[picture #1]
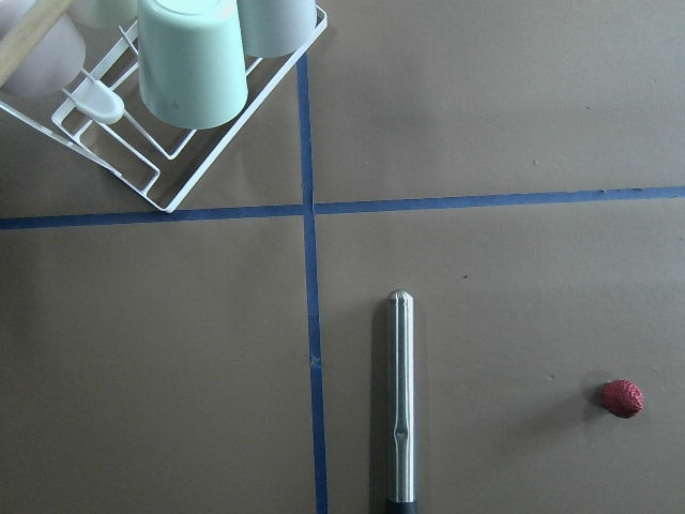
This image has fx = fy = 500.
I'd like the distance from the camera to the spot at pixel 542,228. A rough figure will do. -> 44 cm.
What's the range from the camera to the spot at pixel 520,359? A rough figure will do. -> 44 cm.
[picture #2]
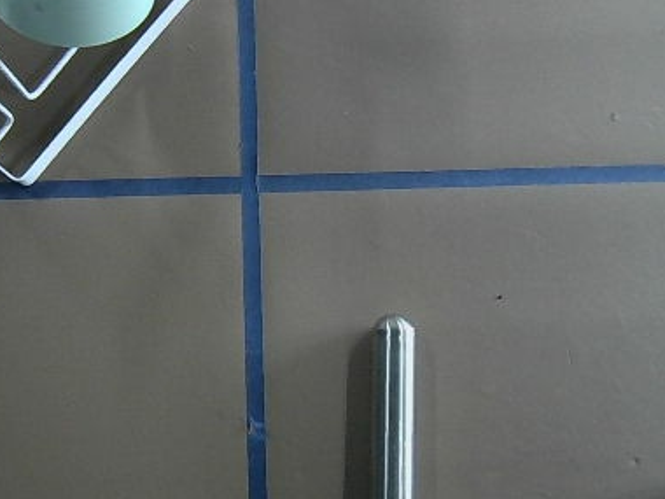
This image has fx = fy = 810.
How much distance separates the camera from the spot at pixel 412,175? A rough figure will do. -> 46 cm.
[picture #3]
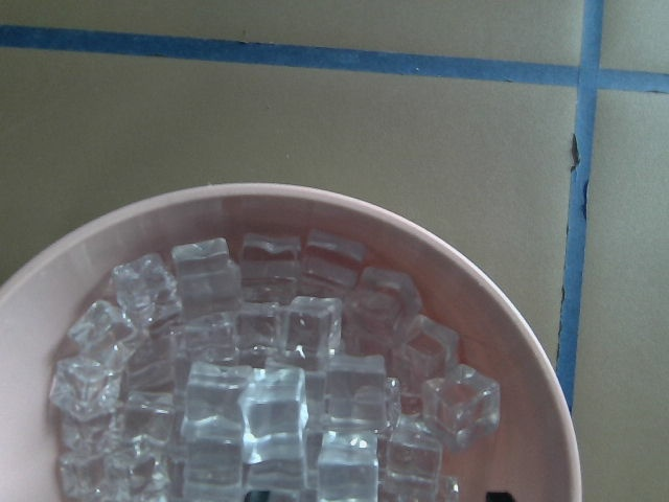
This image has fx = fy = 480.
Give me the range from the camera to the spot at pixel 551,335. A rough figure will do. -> 25 cm.
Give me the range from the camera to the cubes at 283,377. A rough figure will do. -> 18 cm.
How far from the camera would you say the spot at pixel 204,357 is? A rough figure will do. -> 19 cm.
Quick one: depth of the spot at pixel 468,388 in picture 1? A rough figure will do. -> 43 cm.
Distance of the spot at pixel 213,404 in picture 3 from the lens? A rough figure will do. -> 18 cm.
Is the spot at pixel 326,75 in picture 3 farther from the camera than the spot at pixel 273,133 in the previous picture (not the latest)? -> No.
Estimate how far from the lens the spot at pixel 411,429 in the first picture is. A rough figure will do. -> 41 cm.
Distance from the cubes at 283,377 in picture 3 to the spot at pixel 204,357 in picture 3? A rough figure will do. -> 3 cm.
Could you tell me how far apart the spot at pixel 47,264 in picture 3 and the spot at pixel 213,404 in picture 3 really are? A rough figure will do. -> 8 cm.
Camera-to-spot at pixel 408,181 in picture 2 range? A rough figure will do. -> 46 cm.
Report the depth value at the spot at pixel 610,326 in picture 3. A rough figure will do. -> 25 cm.
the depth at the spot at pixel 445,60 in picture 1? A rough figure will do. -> 45 cm.
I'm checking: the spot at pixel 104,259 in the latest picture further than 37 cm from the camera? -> No.
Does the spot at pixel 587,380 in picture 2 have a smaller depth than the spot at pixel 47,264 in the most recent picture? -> No.
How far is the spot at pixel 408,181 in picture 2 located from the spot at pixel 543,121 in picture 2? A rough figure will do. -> 8 cm.
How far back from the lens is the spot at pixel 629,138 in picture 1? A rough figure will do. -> 45 cm.
